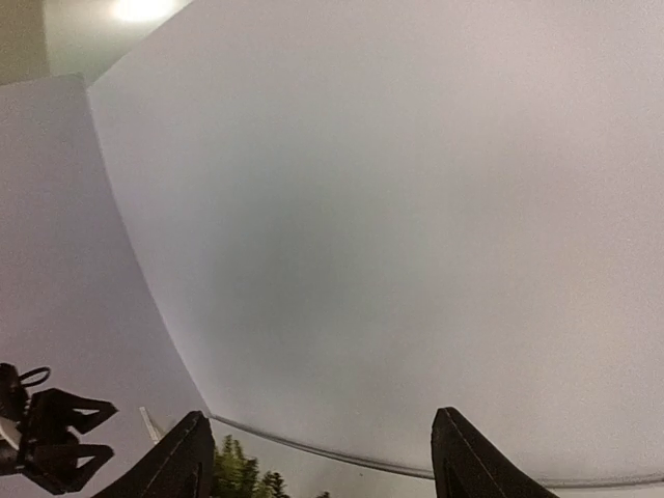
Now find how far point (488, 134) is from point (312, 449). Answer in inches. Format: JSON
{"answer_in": 28.5}
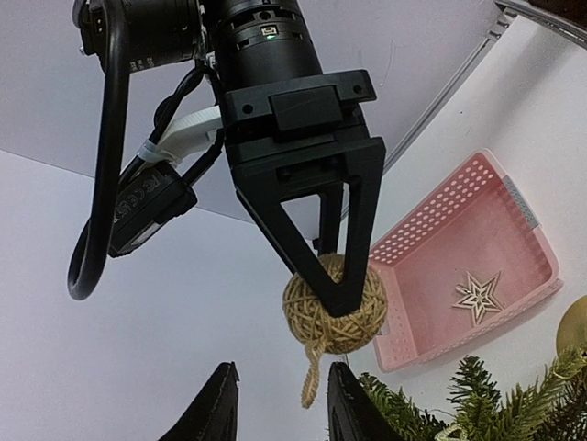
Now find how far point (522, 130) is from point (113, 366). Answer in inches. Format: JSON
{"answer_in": 29.0}
